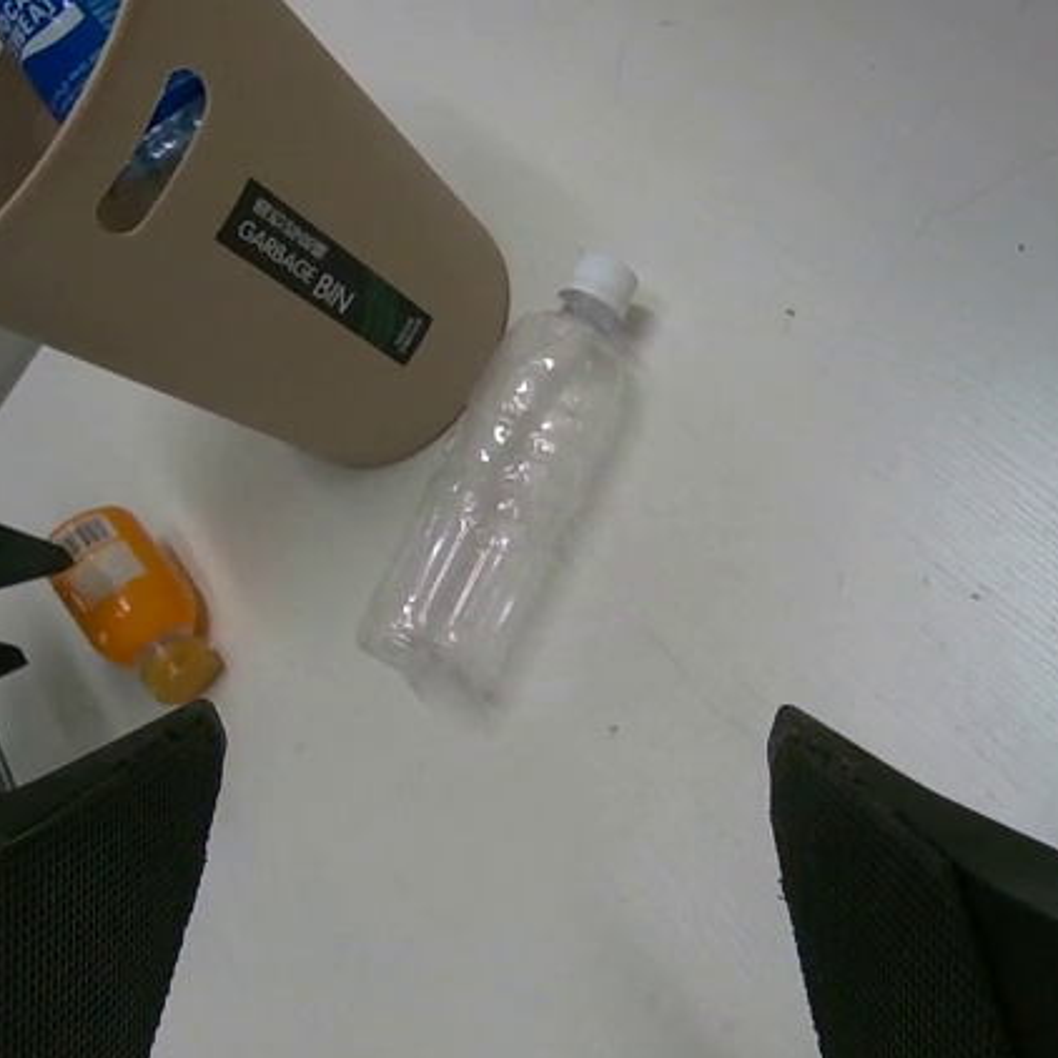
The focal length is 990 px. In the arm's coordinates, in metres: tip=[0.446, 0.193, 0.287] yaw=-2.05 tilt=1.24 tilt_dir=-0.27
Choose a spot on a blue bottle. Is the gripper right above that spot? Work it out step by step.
Blue bottle: at (58, 38)
Where the gripper would land: (877, 839)
Gap right in the picture ~ -0.230 m
Gap up in the picture ~ 0.294 m
Picture right, in the arm's axes = (cos(yaw), sin(yaw)) = (cos(-2.05), sin(-2.05)) = (-0.461, -0.887)
Picture up, in the arm's axes = (-sin(yaw), cos(yaw)) = (0.887, -0.461)
Move = gap right * picture right + gap up * picture up = -0.230 * (-0.461, -0.887) + 0.294 * (0.887, -0.461) = (0.367, 0.068) m
Target = tip + move = (0.446, 0.193) + (0.367, 0.068) = (0.813, 0.261) m
Length of the move = sqrt(0.367**2 + 0.068**2) = 0.373 m
Lined up (within 0.02 m)? 0.373 >= 0.02, so no
